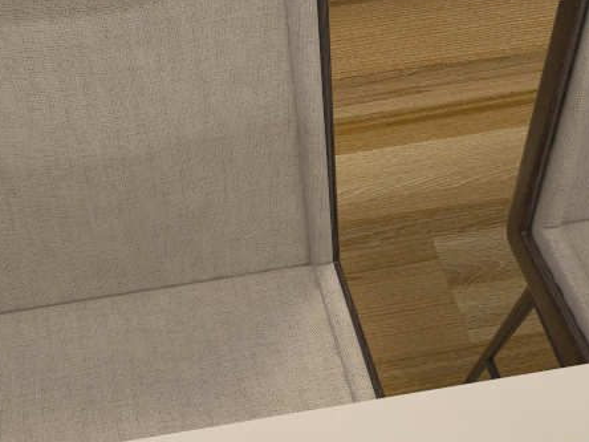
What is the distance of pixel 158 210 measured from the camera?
3.45ft

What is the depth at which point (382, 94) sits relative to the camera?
1.99 meters

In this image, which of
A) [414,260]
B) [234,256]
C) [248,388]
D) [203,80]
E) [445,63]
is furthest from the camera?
[445,63]

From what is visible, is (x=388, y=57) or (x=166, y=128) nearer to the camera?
(x=166, y=128)

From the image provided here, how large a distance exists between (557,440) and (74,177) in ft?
1.62

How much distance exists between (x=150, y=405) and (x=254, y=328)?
0.13 meters

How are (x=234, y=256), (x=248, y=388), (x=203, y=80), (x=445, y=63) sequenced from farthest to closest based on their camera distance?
1. (x=445, y=63)
2. (x=234, y=256)
3. (x=248, y=388)
4. (x=203, y=80)

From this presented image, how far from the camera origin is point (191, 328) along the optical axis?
1098 millimetres

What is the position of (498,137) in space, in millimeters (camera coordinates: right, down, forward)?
(326, -134, 1919)

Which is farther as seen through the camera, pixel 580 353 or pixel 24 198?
pixel 580 353

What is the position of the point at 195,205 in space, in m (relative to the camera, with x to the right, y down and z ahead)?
(-0.09, -0.01, 1.06)

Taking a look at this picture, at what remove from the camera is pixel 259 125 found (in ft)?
3.37

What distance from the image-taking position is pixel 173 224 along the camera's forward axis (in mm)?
1072

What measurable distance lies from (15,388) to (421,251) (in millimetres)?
841

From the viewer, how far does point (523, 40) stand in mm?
2077

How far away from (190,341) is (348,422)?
0.42 metres

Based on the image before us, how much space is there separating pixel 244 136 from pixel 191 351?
0.68 ft

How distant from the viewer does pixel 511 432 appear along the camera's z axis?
685 mm

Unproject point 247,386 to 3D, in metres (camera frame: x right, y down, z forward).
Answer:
(-0.04, 0.15, 1.05)

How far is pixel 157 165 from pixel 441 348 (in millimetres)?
745

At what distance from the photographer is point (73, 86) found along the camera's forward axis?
3.09 ft

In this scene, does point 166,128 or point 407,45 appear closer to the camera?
point 166,128

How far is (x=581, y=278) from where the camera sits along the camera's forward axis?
113 centimetres
